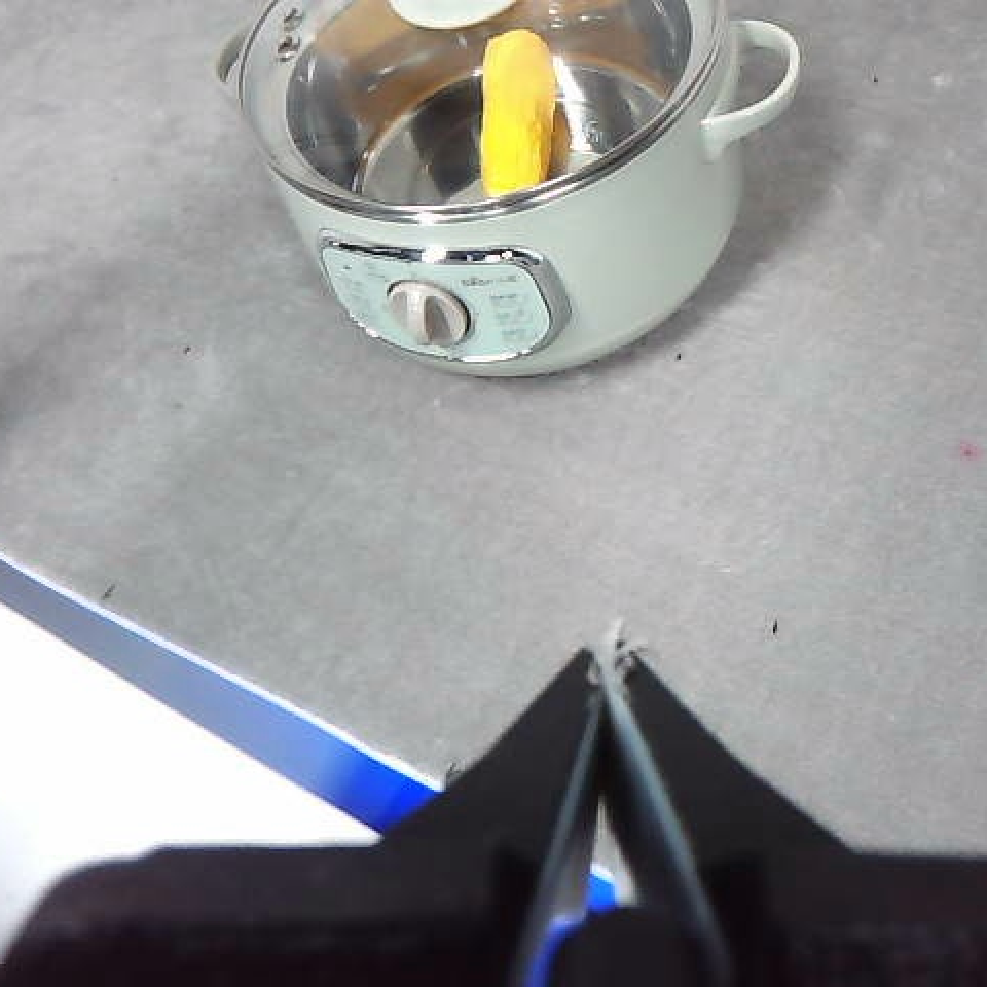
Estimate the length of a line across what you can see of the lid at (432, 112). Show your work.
True span ≈ 21.7 cm
Edges: (243, 112), (677, 112)
Apparent span = 677 - 243 = 434 px
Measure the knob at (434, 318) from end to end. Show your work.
True span ≈ 3.9 cm
Edges: (398, 282), (458, 342)
Apparent span = sqrt((458 - 398)^2 + (342 - 282)^2) = 85 px
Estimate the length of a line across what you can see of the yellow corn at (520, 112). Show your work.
True span ≈ 3.9 cm
Edges: (484, 111), (554, 113)
Apparent span = sqrt((554 - 484)^2 + (113 - 111)^2) = 70 px
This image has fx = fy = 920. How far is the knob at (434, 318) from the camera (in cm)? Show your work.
Distance from the camera = focal length * true span / apparent span = 920 * 3.9 / 85 = 42.2 cm
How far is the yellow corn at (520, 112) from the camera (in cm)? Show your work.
Distance from the camera = focal length * true span / apparent span = 920 * 3.9 / 70 = 51.3 cm
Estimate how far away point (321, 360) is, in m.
0.543
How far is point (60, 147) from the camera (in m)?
0.667
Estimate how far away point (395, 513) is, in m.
0.489
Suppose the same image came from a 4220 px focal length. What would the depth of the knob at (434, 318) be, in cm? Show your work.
Distance from the camera = focal length * true span / apparent span = 4220 * 3.9 / 85 = 193.6 cm
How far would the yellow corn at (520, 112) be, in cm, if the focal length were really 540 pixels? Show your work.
Distance from the camera = focal length * true span / apparent span = 540 * 3.9 / 70 = 30.1 cm
